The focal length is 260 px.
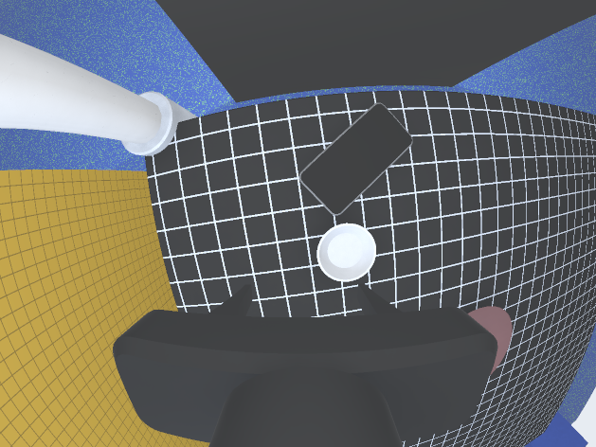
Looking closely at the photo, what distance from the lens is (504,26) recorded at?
0.447 meters

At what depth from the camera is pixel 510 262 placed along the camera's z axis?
0.350 meters

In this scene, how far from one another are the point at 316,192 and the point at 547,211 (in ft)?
1.462

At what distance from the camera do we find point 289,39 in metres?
0.614

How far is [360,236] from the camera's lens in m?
0.333

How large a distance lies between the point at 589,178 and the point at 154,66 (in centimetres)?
173.7

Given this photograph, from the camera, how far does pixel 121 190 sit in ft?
1.934

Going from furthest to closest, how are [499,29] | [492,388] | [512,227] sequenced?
[499,29] → [492,388] → [512,227]

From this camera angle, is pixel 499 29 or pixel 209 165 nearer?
pixel 209 165

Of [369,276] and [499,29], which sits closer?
[369,276]

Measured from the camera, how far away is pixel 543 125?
12.29 inches

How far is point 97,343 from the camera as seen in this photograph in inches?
15.70

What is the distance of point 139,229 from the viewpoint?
660 mm

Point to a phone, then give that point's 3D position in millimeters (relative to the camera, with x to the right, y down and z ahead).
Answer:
(356, 159), at (73, -80, 316)

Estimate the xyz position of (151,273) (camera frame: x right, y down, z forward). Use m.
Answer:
(-0.433, 0.146, 0.684)

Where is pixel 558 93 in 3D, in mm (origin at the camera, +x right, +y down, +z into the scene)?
(1882, -950, 1060)

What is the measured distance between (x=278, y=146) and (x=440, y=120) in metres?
0.231

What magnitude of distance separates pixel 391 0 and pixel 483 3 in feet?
0.827

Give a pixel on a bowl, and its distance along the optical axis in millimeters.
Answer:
(346, 252), 339 millimeters
